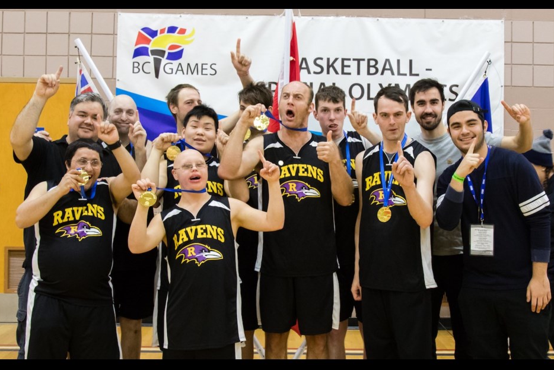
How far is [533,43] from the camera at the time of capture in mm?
6317

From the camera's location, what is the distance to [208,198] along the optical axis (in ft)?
10.7

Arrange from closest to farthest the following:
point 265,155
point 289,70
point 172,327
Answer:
point 172,327
point 265,155
point 289,70

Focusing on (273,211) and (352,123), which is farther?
(352,123)

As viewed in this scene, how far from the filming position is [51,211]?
10.7 ft

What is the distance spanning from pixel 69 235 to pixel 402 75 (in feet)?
13.7

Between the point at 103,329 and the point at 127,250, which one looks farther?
the point at 127,250

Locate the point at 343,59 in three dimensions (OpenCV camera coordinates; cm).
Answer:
(78, -148, 587)

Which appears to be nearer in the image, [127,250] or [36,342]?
[36,342]

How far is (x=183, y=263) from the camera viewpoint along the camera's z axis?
121 inches

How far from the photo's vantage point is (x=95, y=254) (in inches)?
128

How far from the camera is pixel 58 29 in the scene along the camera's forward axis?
635 centimetres

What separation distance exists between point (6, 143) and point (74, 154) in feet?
12.1

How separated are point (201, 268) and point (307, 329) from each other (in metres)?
0.92

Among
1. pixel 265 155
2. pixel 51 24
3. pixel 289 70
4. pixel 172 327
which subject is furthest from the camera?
pixel 51 24

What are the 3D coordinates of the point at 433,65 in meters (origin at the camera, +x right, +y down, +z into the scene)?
(1.84, -1.40, 5.83)

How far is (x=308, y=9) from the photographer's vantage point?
6.04m

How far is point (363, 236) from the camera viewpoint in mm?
3374

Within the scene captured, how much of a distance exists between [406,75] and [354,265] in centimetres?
297

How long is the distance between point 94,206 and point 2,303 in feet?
13.3

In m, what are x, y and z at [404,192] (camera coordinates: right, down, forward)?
(0.84, 0.05, 3.26)

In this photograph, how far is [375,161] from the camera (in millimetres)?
3449

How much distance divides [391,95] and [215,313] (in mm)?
1882
